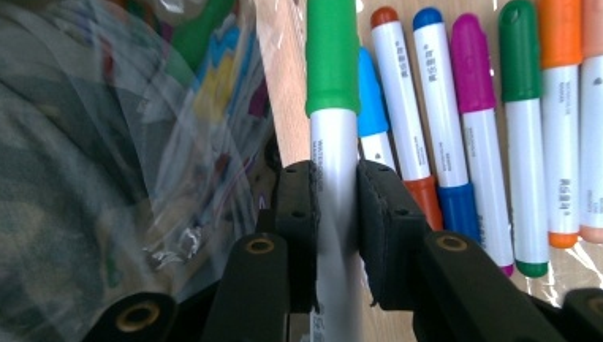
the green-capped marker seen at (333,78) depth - 0.105 metres
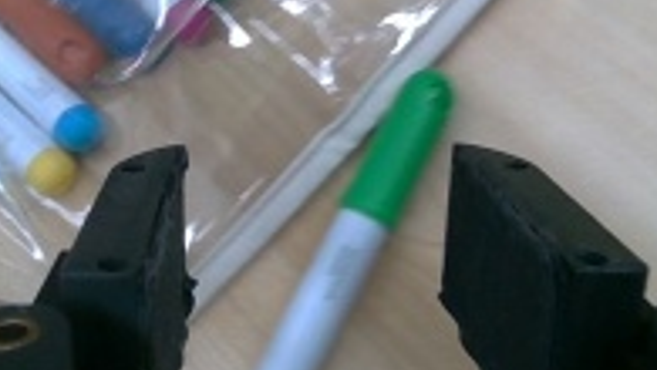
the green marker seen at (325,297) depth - 0.192 metres
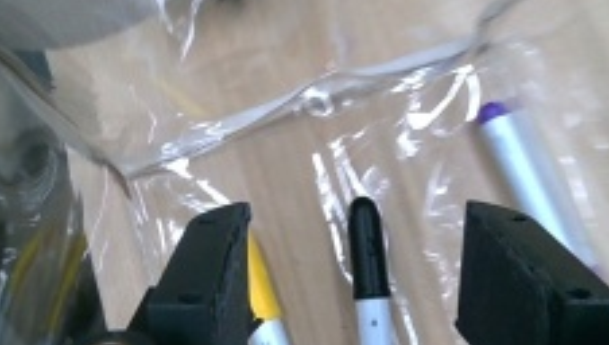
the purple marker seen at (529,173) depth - 0.273 metres
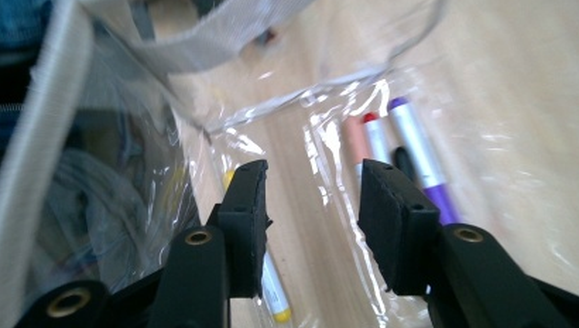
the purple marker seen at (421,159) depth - 0.277 metres
